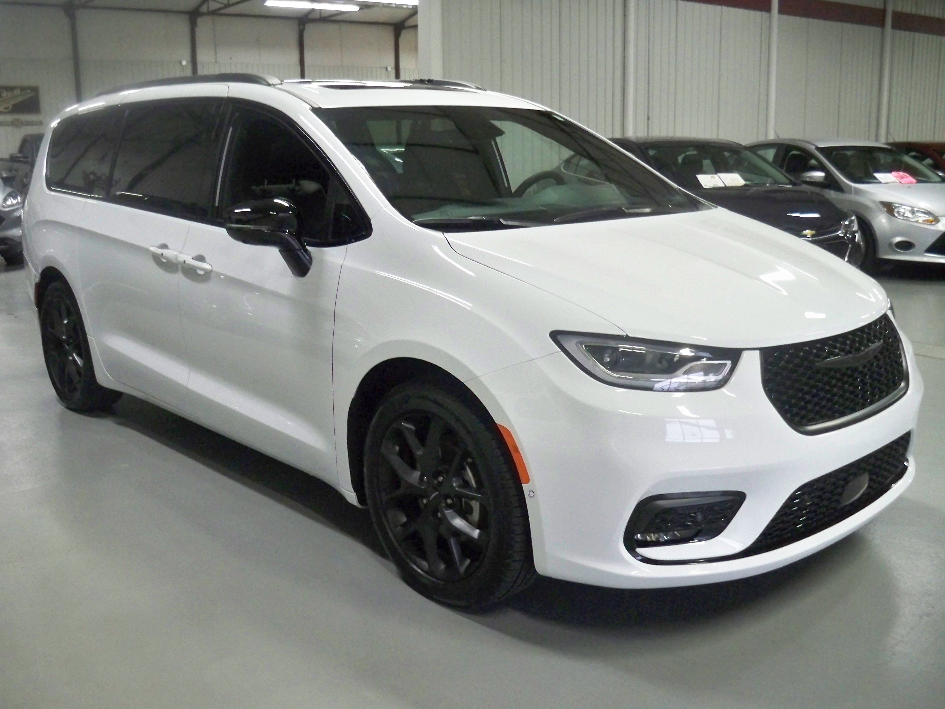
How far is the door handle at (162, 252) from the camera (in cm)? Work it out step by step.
Endpoints: (150, 246), (179, 262)
Physical span: about 14.0 cm
Span in the image = sqrt((179 - 150)^2 + (262 - 246)^2) = 33 px
Focal length: about 960 px
Distance from the camera = focal length * physical span / span in the image = 960 * 14.0 / 33 = 407.3 cm
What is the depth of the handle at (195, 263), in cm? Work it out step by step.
Endpoints: (178, 260), (212, 270)
Physical span: about 14.2 cm
Span in the image = sqrt((212 - 178)^2 + (270 - 260)^2) = 35 px
Distance from the camera = focal length * physical span / span in the image = 960 * 14.2 / 35 = 389.5 cm
